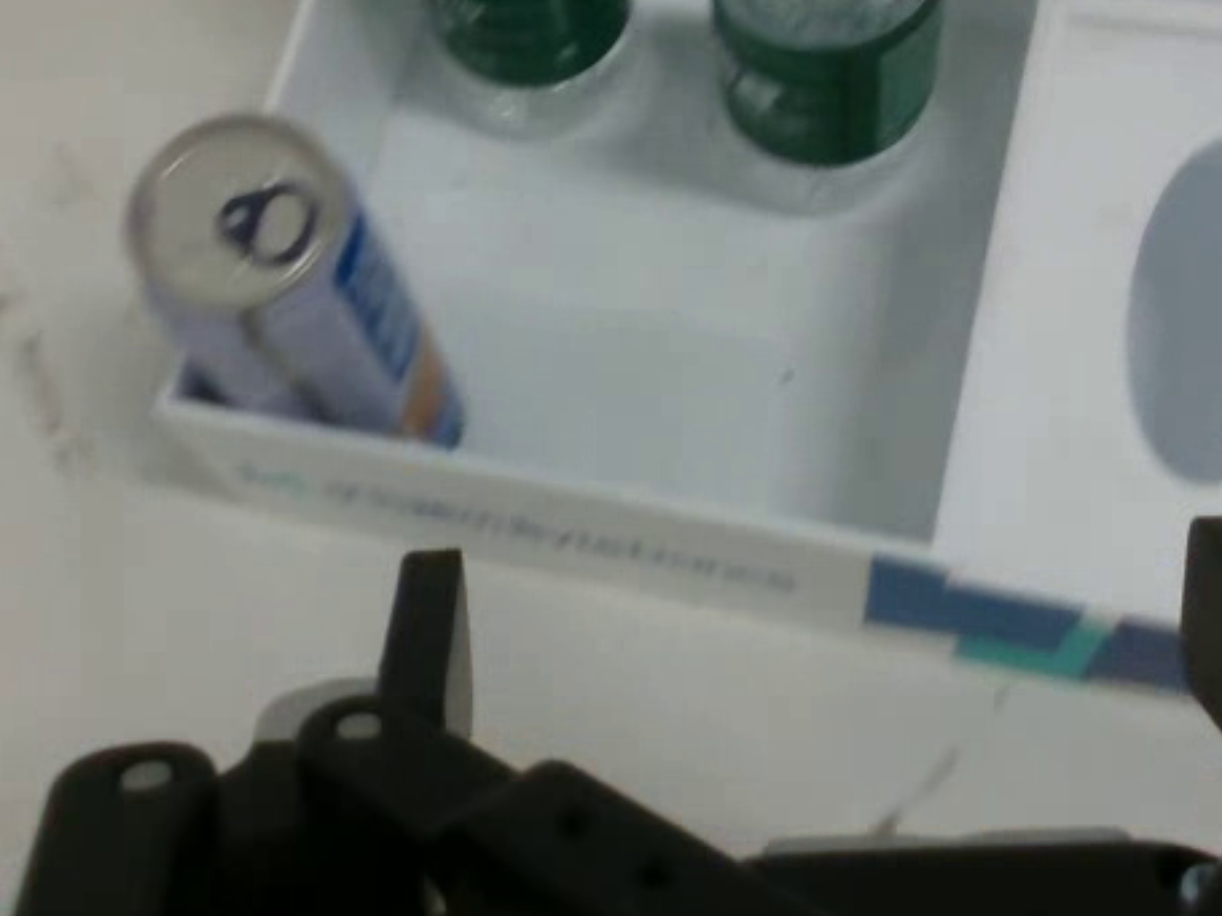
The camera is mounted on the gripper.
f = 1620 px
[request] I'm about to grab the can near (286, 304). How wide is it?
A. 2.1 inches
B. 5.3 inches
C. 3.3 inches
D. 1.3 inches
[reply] A
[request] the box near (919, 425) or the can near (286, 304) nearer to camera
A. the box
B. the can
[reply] B
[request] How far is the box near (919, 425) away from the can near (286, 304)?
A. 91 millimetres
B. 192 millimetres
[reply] B
